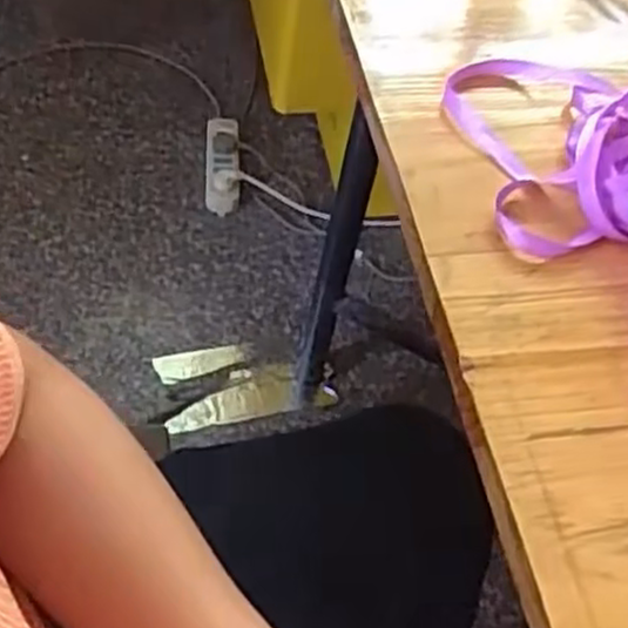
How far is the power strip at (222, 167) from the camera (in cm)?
142.4
